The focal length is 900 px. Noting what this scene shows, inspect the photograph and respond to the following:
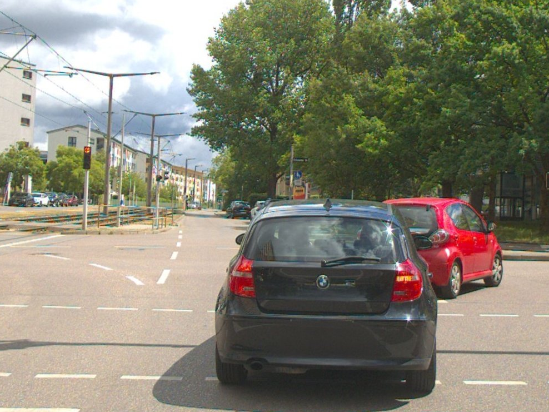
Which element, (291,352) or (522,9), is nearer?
(291,352)

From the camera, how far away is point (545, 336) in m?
9.64

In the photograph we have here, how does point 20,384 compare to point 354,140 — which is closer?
point 20,384

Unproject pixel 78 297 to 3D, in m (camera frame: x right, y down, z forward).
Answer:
(-2.72, 1.20, 12.50)

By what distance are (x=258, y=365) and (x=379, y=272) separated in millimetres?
1066

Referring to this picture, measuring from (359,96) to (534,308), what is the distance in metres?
37.5

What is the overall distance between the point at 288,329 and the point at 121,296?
681 cm

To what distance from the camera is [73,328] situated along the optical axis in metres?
9.72

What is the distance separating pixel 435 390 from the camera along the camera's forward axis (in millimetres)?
6776

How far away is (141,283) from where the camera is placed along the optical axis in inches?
574

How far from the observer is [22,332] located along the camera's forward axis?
948 centimetres

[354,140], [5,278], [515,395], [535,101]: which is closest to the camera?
[515,395]

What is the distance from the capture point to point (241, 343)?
6433mm

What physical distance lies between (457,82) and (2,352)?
3244cm

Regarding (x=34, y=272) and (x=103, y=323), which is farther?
(x=34, y=272)

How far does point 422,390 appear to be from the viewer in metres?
6.85

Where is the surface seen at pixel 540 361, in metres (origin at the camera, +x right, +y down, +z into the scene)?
(2.43, 1.35, 8.24)

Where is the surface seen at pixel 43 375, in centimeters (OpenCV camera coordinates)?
(-188, 131, 733)

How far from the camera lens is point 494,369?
7.86 metres

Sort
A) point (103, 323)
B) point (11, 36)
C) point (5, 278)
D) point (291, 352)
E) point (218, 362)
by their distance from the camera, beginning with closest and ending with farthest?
1. point (291, 352)
2. point (218, 362)
3. point (103, 323)
4. point (5, 278)
5. point (11, 36)

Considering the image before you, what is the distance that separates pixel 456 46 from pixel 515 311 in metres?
30.3

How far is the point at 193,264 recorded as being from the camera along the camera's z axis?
1935cm

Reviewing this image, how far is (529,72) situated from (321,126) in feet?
52.4
